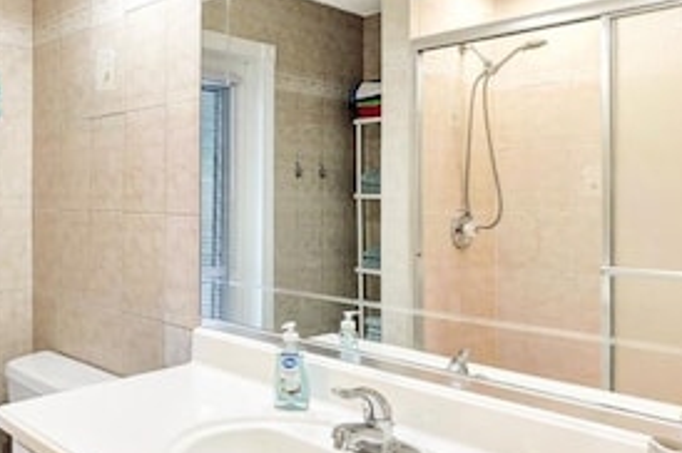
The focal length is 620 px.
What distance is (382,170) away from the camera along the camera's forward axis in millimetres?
1276

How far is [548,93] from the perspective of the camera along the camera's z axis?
1.10m

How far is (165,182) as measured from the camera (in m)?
1.65

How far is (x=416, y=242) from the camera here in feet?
4.07

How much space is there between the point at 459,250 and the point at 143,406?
67cm

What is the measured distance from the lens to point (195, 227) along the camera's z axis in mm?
1586

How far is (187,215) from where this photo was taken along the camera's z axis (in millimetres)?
1600

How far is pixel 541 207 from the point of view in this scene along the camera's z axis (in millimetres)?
1114

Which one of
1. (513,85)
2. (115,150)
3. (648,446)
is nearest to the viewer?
(648,446)

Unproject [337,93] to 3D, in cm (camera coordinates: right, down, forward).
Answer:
(-3, -28, 133)

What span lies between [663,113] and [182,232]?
3.50 feet

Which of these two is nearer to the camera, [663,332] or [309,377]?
[663,332]

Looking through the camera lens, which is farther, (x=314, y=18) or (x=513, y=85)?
(x=314, y=18)

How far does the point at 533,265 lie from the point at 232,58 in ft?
2.76

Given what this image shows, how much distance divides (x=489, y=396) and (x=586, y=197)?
355 millimetres

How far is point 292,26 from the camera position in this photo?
142 cm

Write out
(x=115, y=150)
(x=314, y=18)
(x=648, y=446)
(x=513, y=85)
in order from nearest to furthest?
(x=648, y=446) → (x=513, y=85) → (x=314, y=18) → (x=115, y=150)

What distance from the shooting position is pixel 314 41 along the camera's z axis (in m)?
1.38

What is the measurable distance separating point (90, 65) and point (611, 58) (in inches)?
57.1

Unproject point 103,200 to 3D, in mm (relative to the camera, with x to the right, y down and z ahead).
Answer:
(-757, -83, 1821)

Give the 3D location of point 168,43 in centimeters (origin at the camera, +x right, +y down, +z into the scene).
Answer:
(-49, -51, 163)

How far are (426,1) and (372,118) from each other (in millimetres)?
236
